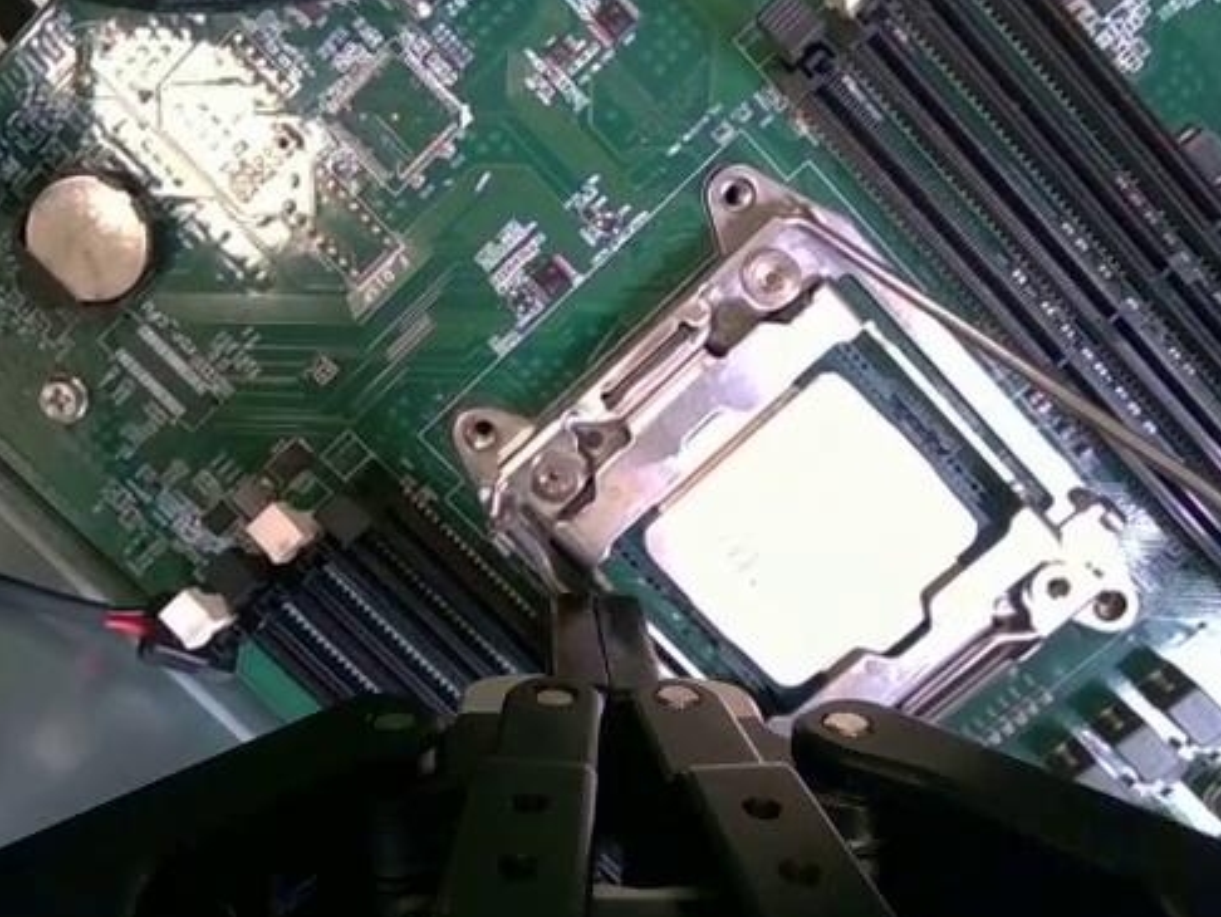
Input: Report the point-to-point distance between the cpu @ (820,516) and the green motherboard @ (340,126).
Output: 9.8 centimeters
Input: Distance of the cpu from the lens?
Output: 15.6 centimeters
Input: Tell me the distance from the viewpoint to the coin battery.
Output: 15.5 centimeters
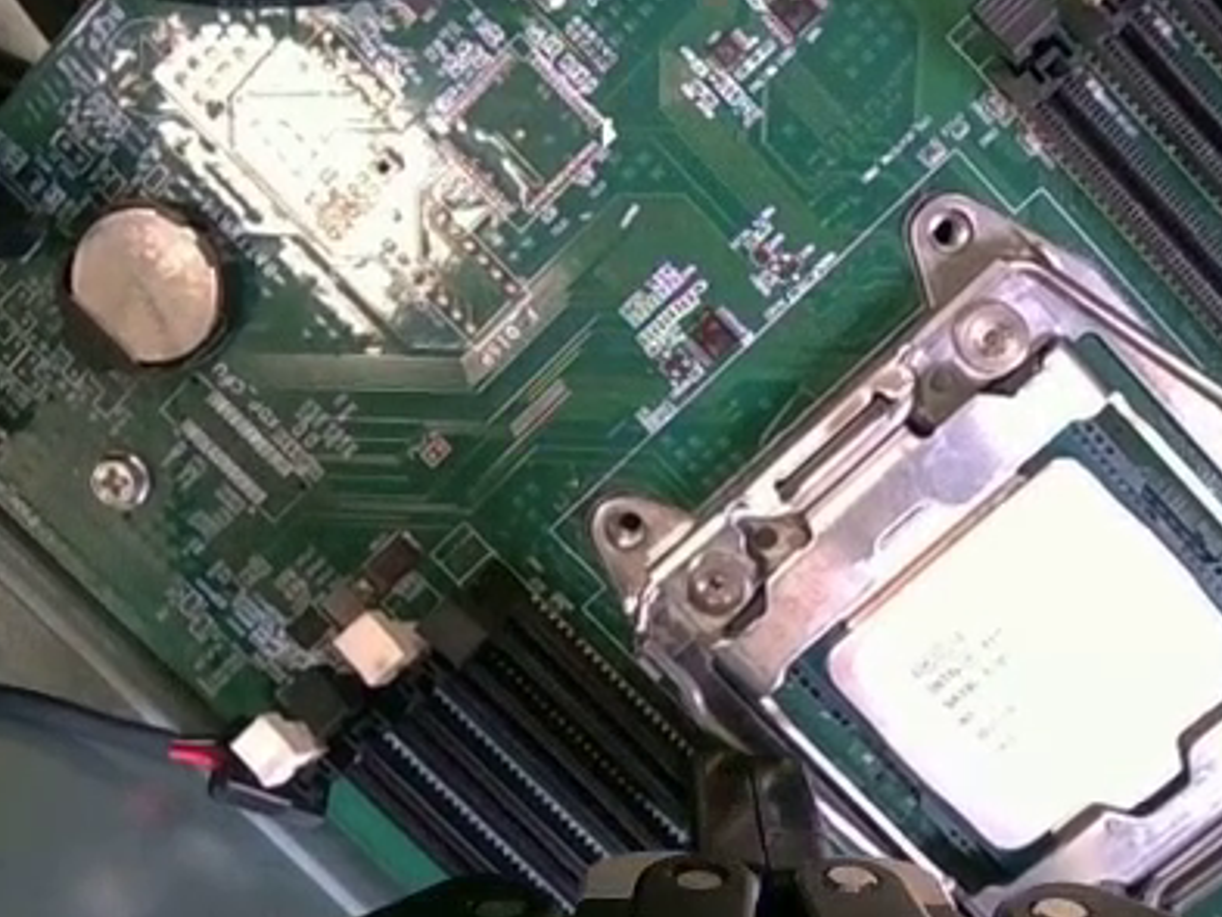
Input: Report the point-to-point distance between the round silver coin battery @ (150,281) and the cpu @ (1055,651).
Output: 12.5 centimeters
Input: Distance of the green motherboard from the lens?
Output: 15.2 centimeters
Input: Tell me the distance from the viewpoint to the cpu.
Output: 15.4 centimeters
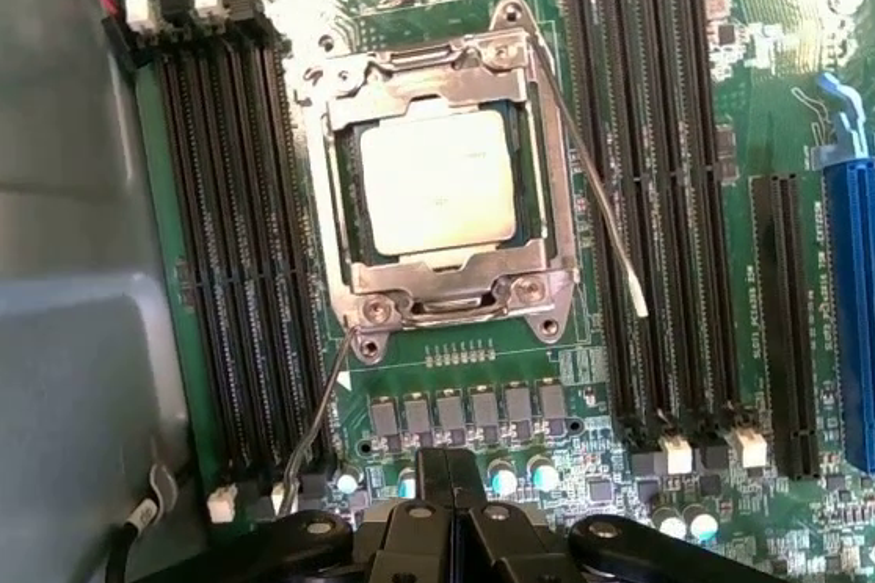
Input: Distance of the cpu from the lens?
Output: 18.1 centimeters
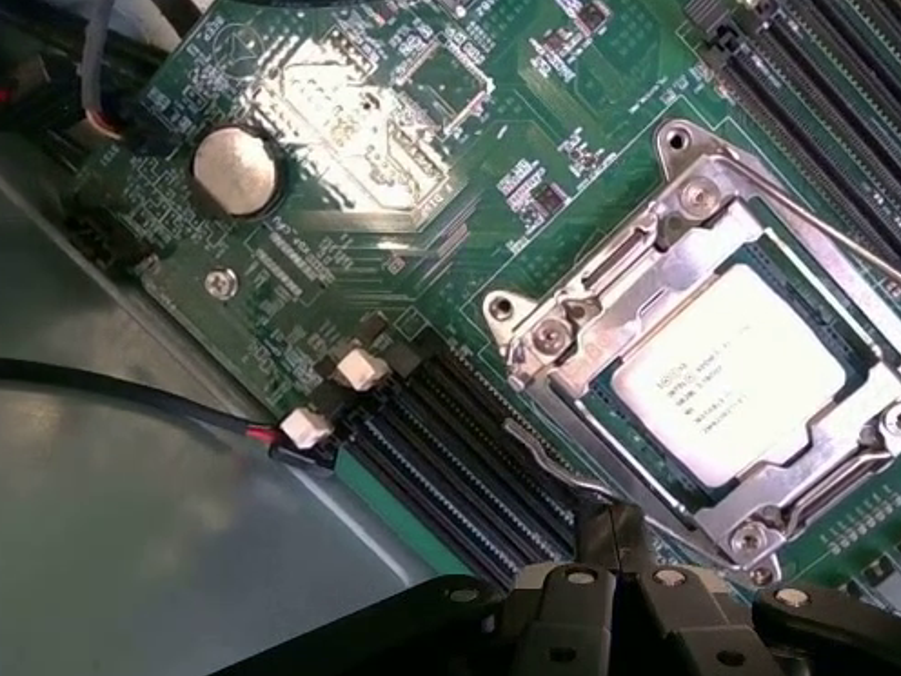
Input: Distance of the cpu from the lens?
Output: 16.3 centimeters
